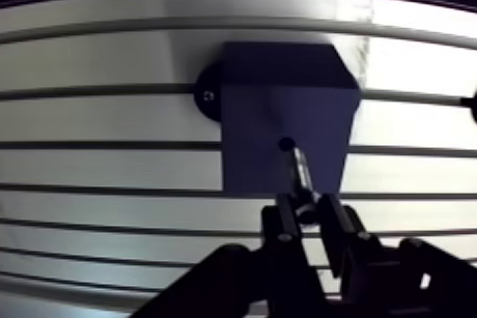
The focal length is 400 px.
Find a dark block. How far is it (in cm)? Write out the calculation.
Pixel: (267, 85)
Opposite edges: (217, 116), (352, 120)
Apparent span = sqrt((352 - 217)**2 + (120 - 116)**2) = 135 px
Physical span ~ 7.6 cm
Distance from the camera = focal length * physical span / apparent span = 400 * 7.6 / 135 = 22.5 cm
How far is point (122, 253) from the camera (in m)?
0.398
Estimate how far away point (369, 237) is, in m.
0.135
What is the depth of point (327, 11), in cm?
24.4
